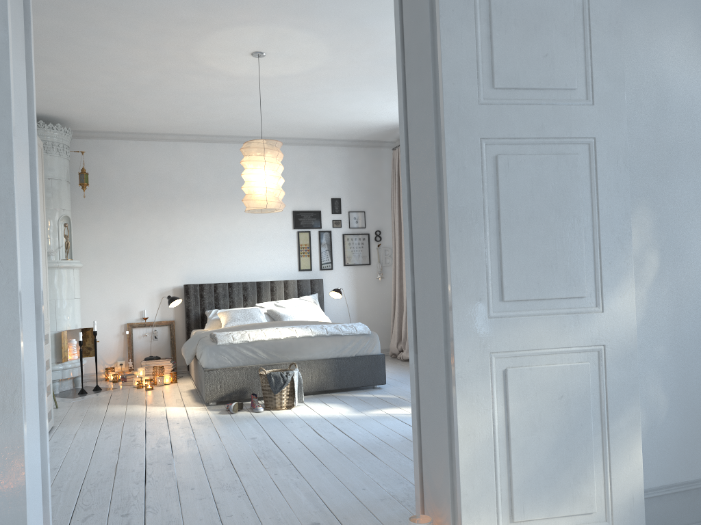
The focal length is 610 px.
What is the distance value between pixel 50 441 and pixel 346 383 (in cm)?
244

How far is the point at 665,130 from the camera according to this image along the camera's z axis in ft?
7.86

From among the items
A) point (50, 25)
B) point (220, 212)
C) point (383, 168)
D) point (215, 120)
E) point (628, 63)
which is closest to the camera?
point (628, 63)

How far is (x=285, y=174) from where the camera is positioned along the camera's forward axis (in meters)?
7.62

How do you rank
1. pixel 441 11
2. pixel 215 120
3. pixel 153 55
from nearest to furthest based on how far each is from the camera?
pixel 441 11, pixel 153 55, pixel 215 120

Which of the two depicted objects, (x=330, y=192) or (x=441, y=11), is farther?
(x=330, y=192)

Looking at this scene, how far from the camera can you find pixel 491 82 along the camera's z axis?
2045mm

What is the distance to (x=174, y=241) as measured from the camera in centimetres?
718

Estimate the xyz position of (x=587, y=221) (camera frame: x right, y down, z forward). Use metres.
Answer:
(0.82, -0.18, 2.10)

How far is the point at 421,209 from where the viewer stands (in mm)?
2203

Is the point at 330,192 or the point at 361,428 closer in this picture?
the point at 361,428

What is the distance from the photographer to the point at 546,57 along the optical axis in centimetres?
207

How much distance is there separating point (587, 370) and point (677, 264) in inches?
27.0

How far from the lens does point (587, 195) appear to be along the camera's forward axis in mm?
2099

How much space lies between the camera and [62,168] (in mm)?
6287

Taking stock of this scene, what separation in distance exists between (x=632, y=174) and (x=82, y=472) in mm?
3207

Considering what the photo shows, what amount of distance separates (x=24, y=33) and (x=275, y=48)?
292cm

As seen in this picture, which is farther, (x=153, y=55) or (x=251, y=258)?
(x=251, y=258)

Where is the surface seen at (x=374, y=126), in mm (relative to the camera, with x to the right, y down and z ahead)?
(278, -1740, 7149)

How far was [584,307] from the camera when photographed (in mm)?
2089

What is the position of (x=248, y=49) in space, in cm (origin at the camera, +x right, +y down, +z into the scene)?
(-78, -171, 464)

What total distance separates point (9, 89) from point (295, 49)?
3.36m

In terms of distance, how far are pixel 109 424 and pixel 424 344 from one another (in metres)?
3.33
